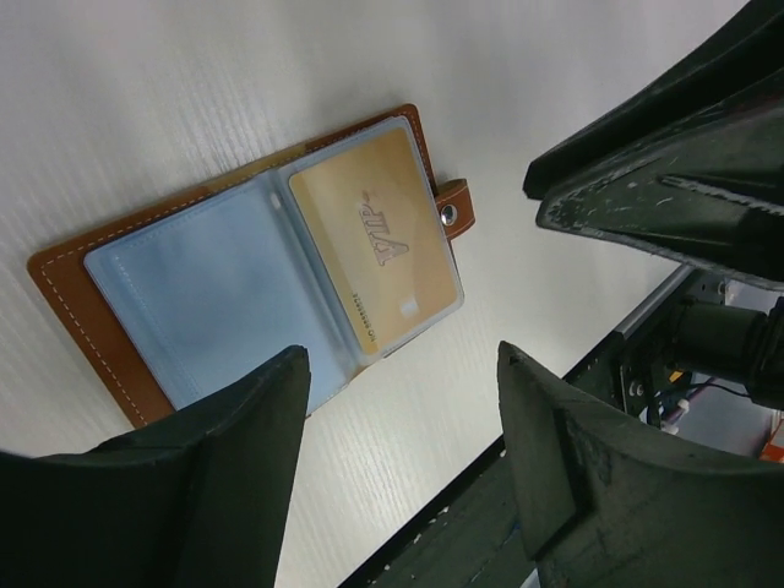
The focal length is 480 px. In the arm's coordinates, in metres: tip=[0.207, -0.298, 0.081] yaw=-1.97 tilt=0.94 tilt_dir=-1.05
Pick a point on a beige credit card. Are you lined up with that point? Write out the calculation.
Beige credit card: at (365, 205)
Spot straight below the gripper: (312, 323)
Gap right in the image: about 0.024 m
Gap up in the image: about 0.047 m
Image right, in the arm's axes = (cos(yaw), sin(yaw)) = (cos(-1.97), sin(-1.97)) = (-0.389, -0.921)
Image up, in the arm's axes = (-sin(yaw), cos(yaw)) = (0.921, -0.389)
Move = gap right * image right + gap up * image up = 0.024 * (-0.389, -0.921) + 0.047 * (0.921, -0.389) = (0.034, -0.040) m
New position = tip + move = (0.207, -0.298) + (0.034, -0.040) = (0.241, -0.338) m
Length of the move = sqrt(0.034^2 + (-0.040)^2) = 0.052 m
Lined up (within 0.02 m)? 0.052 >= 0.02, so no
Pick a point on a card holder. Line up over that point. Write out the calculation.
Card holder: at (120, 262)
Spot straight below the gripper: (312, 323)
Gap right in the image: about -0.065 m
Gap up in the image: about 0.029 m
Image right, in the arm's axes = (cos(yaw), sin(yaw)) = (cos(-1.97), sin(-1.97)) = (-0.389, -0.921)
Image up, in the arm's axes = (-sin(yaw), cos(yaw)) = (0.921, -0.389)
Move = gap right * image right + gap up * image up = -0.065 * (-0.389, -0.921) + 0.029 * (0.921, -0.389) = (0.052, 0.049) m
New position = tip + move = (0.207, -0.298) + (0.052, 0.049) = (0.259, -0.249) m
Length of the move = sqrt(0.052^2 + 0.049^2) = 0.071 m
Lined up before moving (within 0.02 m)? 0.071 >= 0.02, so no
